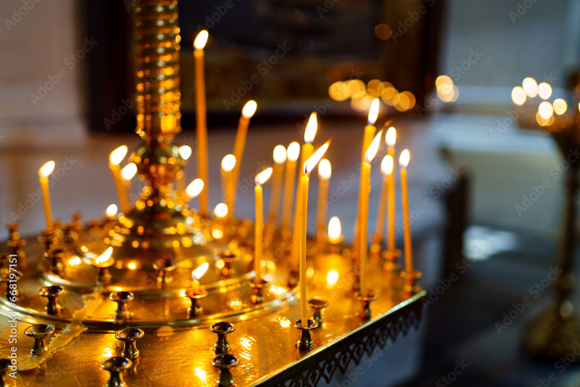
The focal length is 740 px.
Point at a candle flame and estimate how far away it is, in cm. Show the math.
Location: (315, 158)
Edges: (304, 172), (329, 140)
Apparent span = sqrt((329 - 304)^2 + (172 - 140)^2) = 41 px
True span ≈ 3.3 cm
Depth = focal length * true span / apparent span = 740 * 3.3 / 41 = 59.6 cm
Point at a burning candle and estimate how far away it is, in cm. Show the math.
Location: (303, 230)
Edges: (301, 324), (319, 148)
Apparent span = sqrt((319 - 301)^2 + (324 - 148)^2) = 177 px
True span ≈ 14.2 cm
Depth = focal length * true span / apparent span = 740 * 14.2 / 177 = 59.4 cm
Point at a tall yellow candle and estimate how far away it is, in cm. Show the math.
Location: (202, 118)
Edges: (200, 33), (203, 214)
Apparent span = sqrt((203 - 200)^2 + (214 - 33)^2) = 181 px
True span ≈ 19.8 cm
Depth = focal length * true span / apparent span = 740 * 19.8 / 181 = 81.0 cm
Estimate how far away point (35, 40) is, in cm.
101.2
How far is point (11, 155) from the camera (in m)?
1.02
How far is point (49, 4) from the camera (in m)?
1.02
